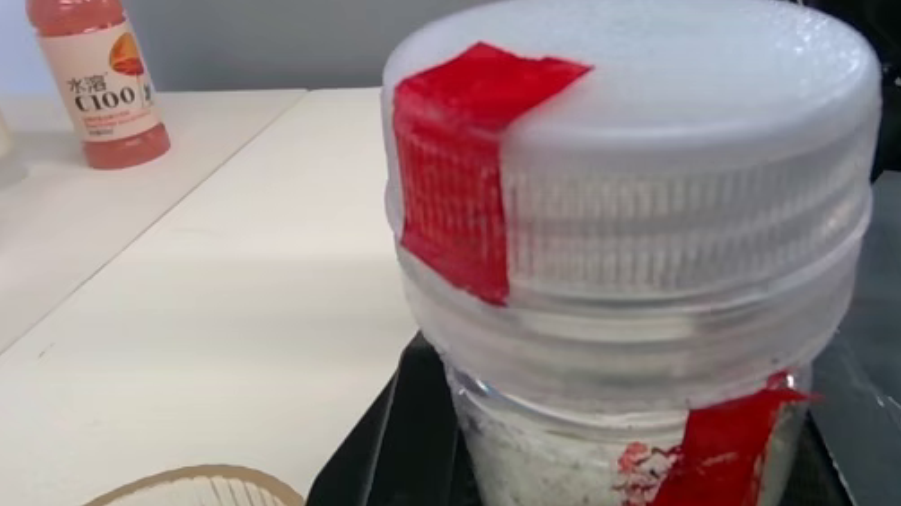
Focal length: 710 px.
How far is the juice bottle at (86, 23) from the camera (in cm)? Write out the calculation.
Physical size ≈ 6.2 cm
Opposite edges: (40, 42), (123, 8)
Size in pixels = √((123 − 40)² + (42 − 8)²) = 90 px
Distance = focal length × physical size / size in pixels = 710 × 6.2 / 90 = 48.9 cm
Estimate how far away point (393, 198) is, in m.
0.06
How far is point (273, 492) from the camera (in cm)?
15.9
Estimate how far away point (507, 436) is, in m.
0.06
